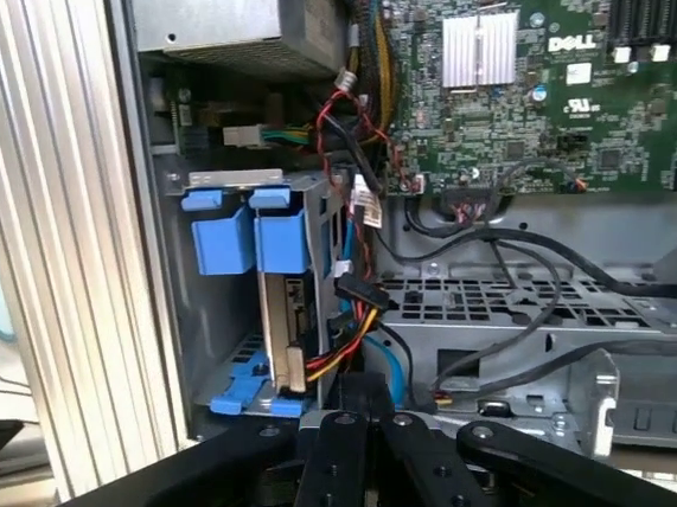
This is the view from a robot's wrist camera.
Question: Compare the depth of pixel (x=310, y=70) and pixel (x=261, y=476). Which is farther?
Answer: pixel (x=310, y=70)

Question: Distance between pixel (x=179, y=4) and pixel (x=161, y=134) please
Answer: about 2.4 in

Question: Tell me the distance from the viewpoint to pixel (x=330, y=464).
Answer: about 3.5 in

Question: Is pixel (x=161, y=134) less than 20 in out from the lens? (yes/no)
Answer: yes

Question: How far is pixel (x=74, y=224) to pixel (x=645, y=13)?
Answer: about 18.1 in

